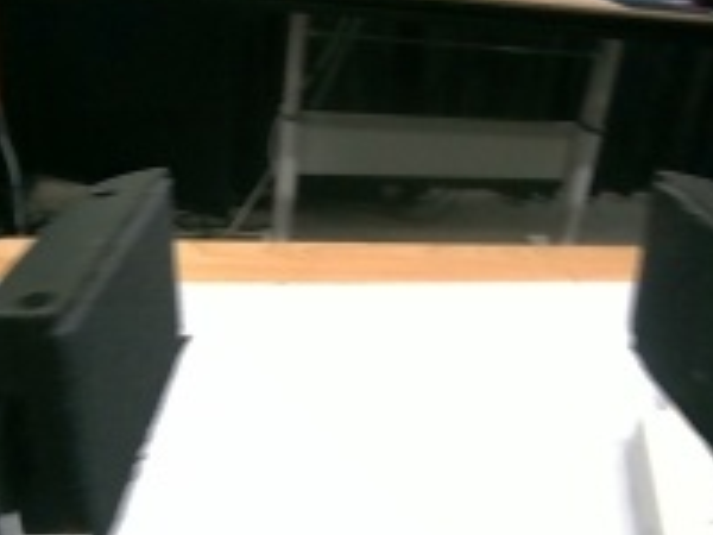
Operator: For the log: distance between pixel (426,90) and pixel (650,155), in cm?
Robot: around 91.0 centimetres
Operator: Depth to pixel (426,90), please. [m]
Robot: around 2.348 metres
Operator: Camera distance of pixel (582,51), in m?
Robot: around 2.399 metres
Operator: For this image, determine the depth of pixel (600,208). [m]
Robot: around 2.713 metres
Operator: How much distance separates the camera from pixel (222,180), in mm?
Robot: around 2210 millimetres
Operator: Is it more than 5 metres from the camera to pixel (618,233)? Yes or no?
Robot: no
